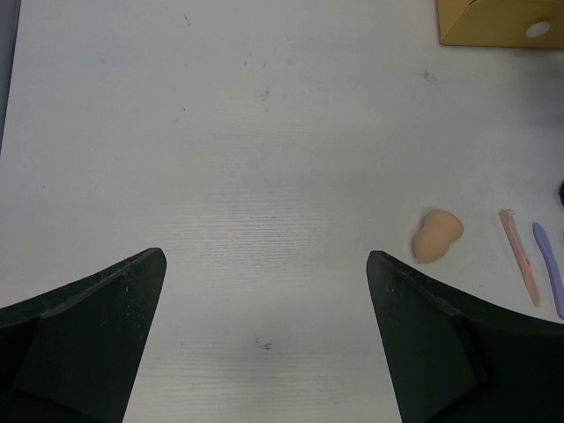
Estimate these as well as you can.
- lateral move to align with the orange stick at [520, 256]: 26.5 cm right.
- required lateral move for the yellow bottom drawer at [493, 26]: Right.
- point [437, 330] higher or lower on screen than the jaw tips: Lower.
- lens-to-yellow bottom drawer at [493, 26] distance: 37.0 cm.
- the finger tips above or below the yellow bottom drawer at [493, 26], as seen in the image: Below.
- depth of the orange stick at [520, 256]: 36.6 cm.
